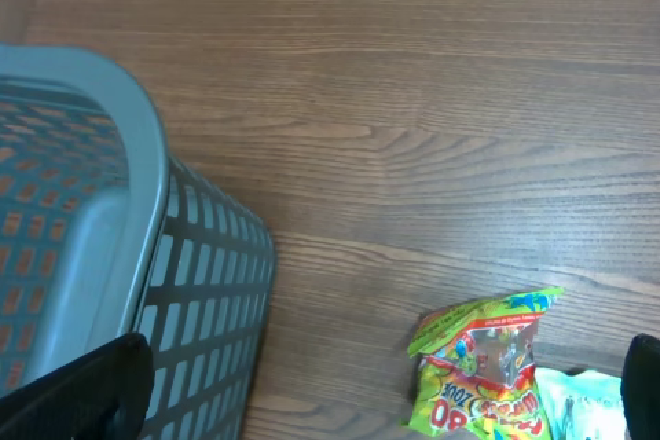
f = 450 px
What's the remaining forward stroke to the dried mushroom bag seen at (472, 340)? About 222 millimeters.
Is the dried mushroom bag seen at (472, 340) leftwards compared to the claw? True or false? False.
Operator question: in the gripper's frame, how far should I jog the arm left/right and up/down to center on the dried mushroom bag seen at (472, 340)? Right by 78 millimeters, down by 204 millimeters.
